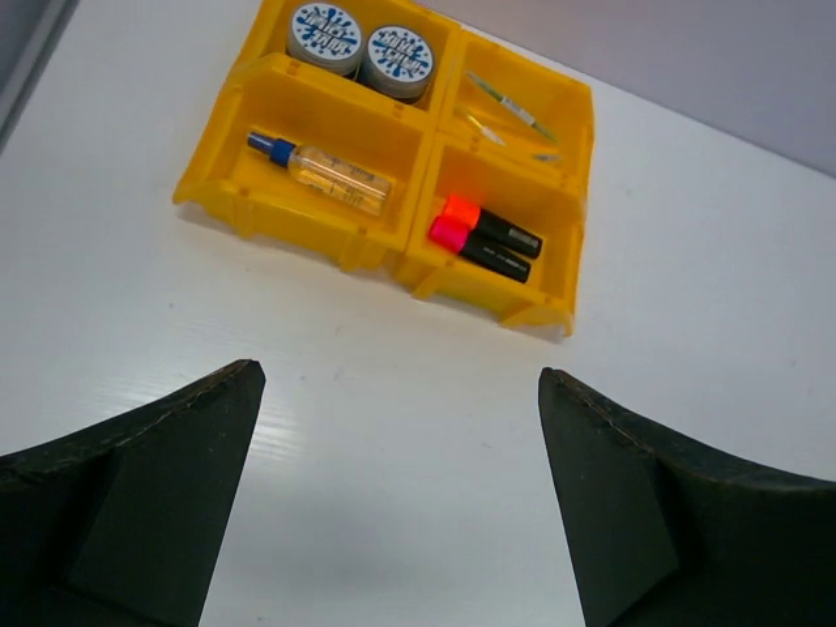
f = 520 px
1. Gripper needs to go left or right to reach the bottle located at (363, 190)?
Left.
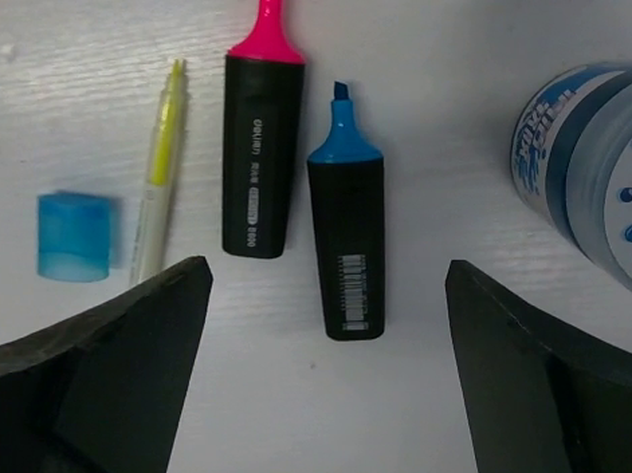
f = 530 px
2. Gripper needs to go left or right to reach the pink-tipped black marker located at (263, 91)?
Left.
